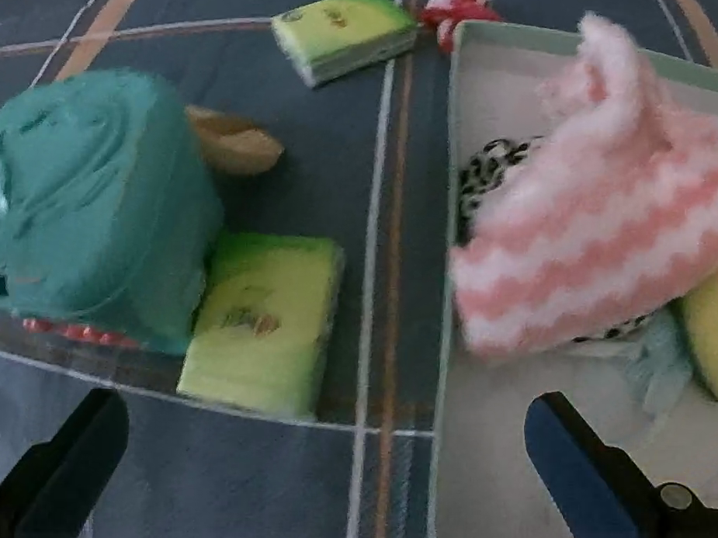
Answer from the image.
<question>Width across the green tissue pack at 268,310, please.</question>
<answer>approx. 46 millimetres</answer>
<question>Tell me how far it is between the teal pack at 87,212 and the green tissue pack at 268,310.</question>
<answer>approx. 70 millimetres</answer>
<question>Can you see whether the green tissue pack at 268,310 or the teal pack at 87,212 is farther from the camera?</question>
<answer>the green tissue pack</answer>
